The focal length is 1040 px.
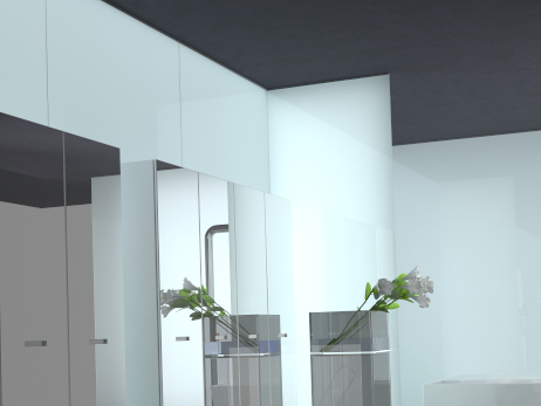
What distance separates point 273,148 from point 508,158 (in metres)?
4.21

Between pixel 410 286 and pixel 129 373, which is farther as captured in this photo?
pixel 410 286

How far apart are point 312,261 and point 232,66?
6.81 ft

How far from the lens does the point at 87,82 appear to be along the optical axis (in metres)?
7.37

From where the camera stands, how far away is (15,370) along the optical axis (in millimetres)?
5606

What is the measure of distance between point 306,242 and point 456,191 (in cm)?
401

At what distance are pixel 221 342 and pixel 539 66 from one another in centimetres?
430

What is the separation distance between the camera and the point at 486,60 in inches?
390

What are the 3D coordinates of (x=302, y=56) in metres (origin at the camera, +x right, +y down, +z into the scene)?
(0.28, -1.31, 9.50)

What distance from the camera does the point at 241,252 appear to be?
28.6 ft

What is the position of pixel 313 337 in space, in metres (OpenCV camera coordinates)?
(0.39, 1.22, 9.37)

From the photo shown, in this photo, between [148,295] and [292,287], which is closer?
[148,295]

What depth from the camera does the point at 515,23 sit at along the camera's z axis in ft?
28.8

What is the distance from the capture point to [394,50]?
372 inches

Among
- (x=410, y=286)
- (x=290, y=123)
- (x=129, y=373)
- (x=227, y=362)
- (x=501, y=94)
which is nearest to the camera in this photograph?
(x=129, y=373)

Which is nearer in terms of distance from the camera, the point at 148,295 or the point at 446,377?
the point at 148,295

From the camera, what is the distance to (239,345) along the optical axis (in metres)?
8.52

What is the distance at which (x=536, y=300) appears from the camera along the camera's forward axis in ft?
43.3

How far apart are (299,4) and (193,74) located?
4.66 feet

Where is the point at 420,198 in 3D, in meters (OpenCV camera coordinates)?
(1.98, -0.05, 13.89)

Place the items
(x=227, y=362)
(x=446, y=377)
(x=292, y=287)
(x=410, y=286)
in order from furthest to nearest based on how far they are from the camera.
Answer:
(x=446, y=377) → (x=292, y=287) → (x=410, y=286) → (x=227, y=362)

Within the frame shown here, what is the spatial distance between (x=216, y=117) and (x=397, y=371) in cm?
295

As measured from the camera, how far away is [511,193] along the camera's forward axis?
13.5 meters
